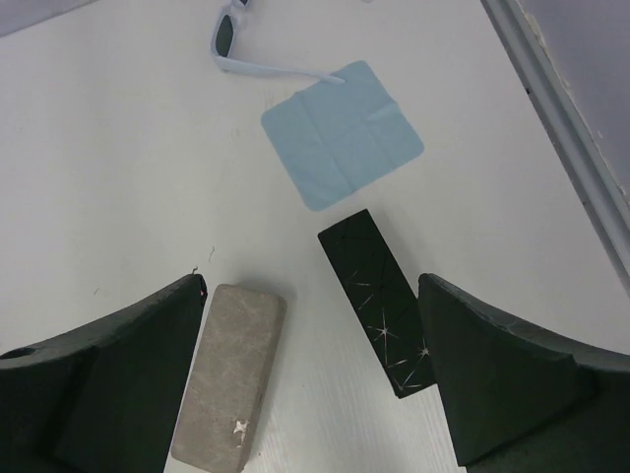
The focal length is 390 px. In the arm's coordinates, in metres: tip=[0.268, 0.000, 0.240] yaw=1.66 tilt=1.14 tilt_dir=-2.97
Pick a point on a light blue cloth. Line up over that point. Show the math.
Light blue cloth: at (338, 137)
Spot straight below the gripper: (351, 313)
Error right in the picture ≈ -0.011 m
Error up in the picture ≈ 0.186 m
Picture right, in the arm's axes = (cos(yaw), sin(yaw)) = (cos(1.66), sin(1.66)) = (-0.089, 0.996)
Picture up, in the arm's axes = (-sin(yaw), cos(yaw)) = (-0.996, -0.089)
Move = error right * picture right + error up * picture up = -0.011 * (-0.089, 0.996) + 0.186 * (-0.996, -0.089) = (-0.184, -0.028) m
Goal = tip + move = (0.268, 0.000) + (-0.184, -0.028) = (0.084, -0.028) m
Distance to move = sqrt((-0.184)^2 + (-0.028)^2) = 0.186 m
Lined up before the move (within 0.02 m)? 0.186 >= 0.02, so no
